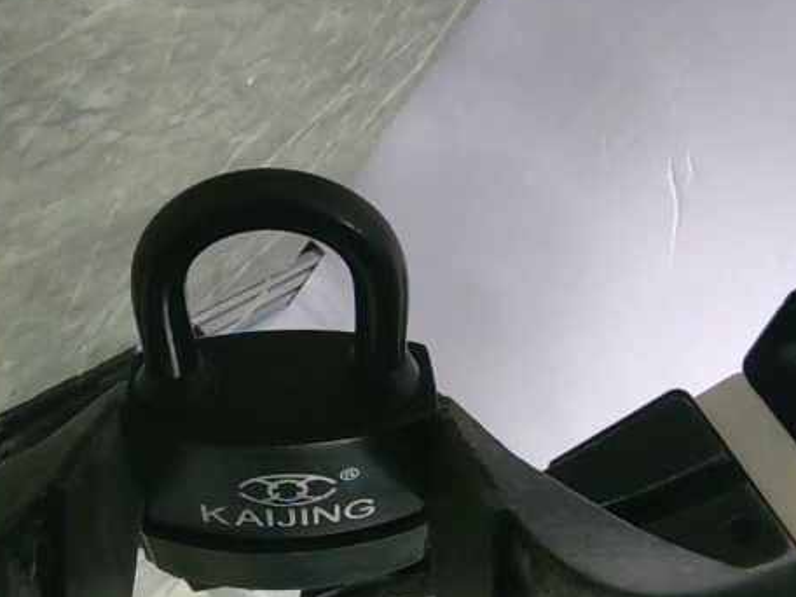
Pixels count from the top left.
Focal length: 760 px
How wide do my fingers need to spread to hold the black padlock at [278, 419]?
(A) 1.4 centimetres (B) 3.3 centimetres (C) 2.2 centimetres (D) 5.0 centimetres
D
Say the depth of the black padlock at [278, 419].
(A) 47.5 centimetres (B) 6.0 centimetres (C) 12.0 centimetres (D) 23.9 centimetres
C
